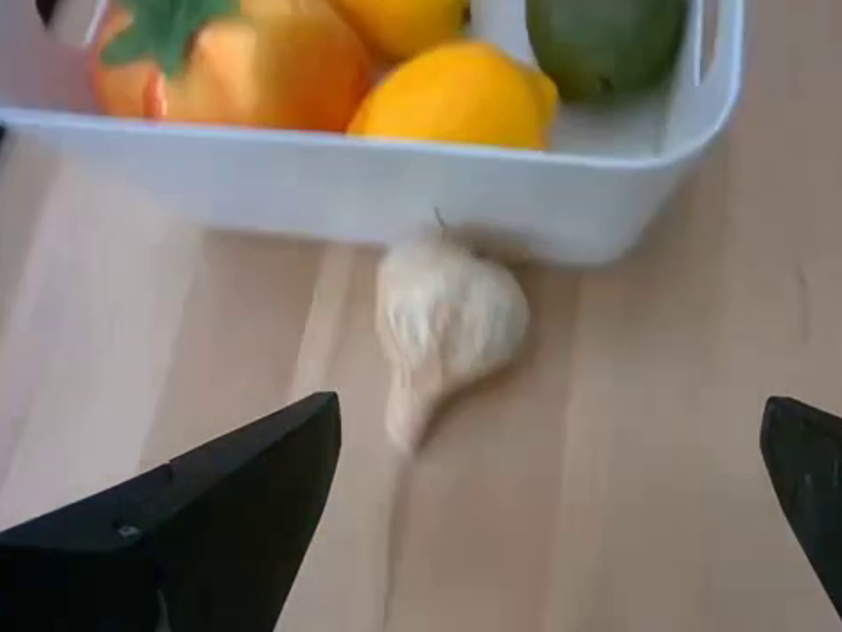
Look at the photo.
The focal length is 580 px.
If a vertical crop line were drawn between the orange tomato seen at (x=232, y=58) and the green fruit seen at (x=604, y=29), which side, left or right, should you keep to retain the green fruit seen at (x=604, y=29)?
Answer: right
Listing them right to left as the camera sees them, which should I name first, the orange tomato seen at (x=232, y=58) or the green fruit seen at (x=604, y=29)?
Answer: the green fruit
